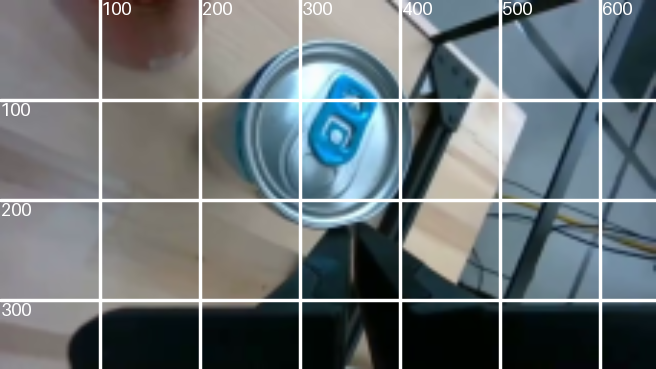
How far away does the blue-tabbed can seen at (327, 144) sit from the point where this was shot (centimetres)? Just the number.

11.3

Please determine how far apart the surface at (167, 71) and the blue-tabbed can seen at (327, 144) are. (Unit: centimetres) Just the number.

13.4

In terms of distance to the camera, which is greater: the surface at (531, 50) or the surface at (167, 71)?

surface at (531, 50)

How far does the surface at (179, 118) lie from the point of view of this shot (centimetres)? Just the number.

19.9

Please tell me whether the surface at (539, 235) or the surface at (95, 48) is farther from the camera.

surface at (95, 48)

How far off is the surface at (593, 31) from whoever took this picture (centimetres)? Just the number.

183.7

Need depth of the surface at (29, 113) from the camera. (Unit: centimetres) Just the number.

16.9

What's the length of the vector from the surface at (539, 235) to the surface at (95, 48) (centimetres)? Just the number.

23.8

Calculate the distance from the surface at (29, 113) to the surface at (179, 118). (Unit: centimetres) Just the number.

7.1

